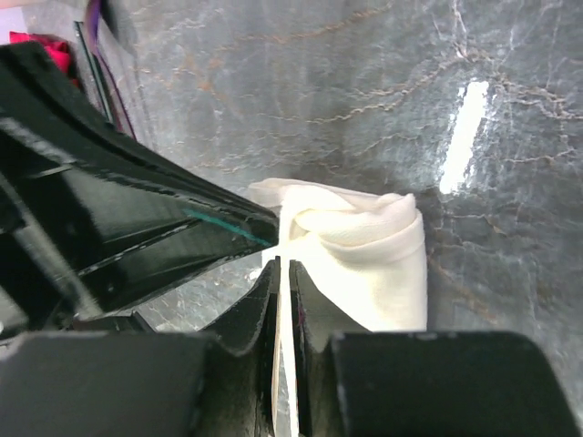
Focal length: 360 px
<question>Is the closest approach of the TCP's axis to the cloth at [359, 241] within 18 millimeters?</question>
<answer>no</answer>
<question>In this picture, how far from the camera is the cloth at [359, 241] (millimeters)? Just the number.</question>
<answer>143</answer>
